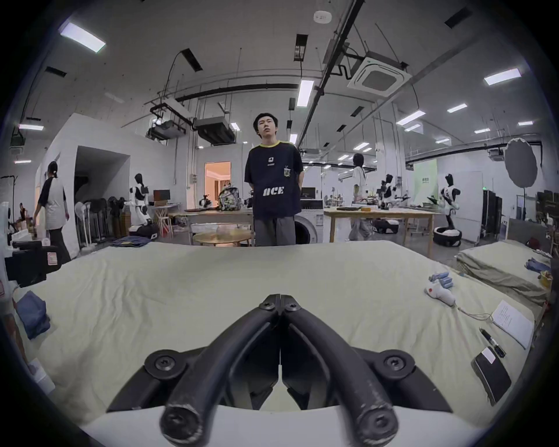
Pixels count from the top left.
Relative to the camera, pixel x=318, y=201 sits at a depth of 150 cm.
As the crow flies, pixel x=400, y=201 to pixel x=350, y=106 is 533 cm.
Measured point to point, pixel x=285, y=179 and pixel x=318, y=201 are 44 cm apart.
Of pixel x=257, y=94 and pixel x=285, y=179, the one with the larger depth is pixel x=257, y=94.
